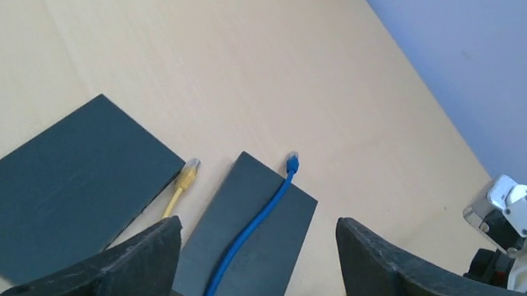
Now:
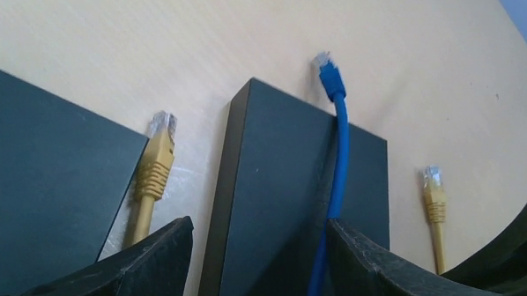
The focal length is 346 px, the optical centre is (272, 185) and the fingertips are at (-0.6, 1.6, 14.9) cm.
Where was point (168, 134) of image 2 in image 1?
[196, 168]
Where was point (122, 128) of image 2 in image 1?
[174, 155]
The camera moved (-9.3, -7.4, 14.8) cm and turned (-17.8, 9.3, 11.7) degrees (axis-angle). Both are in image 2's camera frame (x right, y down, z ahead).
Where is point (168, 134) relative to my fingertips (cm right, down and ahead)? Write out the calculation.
In image 1: (196, 168)
Lens distortion: small
Without the rotation = (196, 168) rotated by (17.8, -9.3, -11.7) degrees = (114, 76)
Disparity in y = 76 − 134 = -58 px
Pixels from centre = 76 − 185 = -109 px
Depth = (focal length × move down − pixels from centre × move ahead) ÷ disparity = (346 × (-7.4) − (-109) × 14.8) ÷ (-58) = (-2560.4 − (-1613.2)) ÷ (-58) = -947.2 ÷ (-58) = 16.3 cm
Right of the camera = (x − centre x) × depth ÷ focal length = (168 − 272) × 16.3 ÷ 346 = -4.9 cm
Down from the camera = (y − centre y) × depth ÷ focal length = (134 − 185) × 16.3 ÷ 346 = -2.4 cm
Offset = (right, down, depth) − fingertips = (-4.9, -2.4, 16.3) − (-0.6, 1.6, 14.9) = (-4.3, -4.0, 1.4) cm
Between the fingers? no
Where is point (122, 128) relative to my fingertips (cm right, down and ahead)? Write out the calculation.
In image 1: (174, 155)
Lens distortion: small
Without the rotation = (174, 155) rotated by (17.8, -9.3, -11.7) degrees = (83, 65)
Disparity in y = 65 − 128 = -63 px
Pixels from centre = 65 − 185 = -120 px
Depth = (focal length × move down − pixels from centre × move ahead) ÷ disparity = (346 × (-7.4) − (-120) × 14.8) ÷ (-63) = (-2560.4 − (-1776)) ÷ (-63) = -784.4 ÷ (-63) = 12.5 cm
Right of the camera = (x − centre x) × depth ÷ focal length = (122 − 272) × 12.5 ÷ 346 = -5.4 cm
Down from the camera = (y − centre y) × depth ÷ focal length = (128 − 185) × 12.5 ÷ 346 = -2.1 cm
Offset = (right, down, depth) − fingertips = (-5.4, -2.1, 12.5) − (-0.6, 1.6, 14.9) = (-4.8, -3.7, -2.4) cm
Between the fingers? no
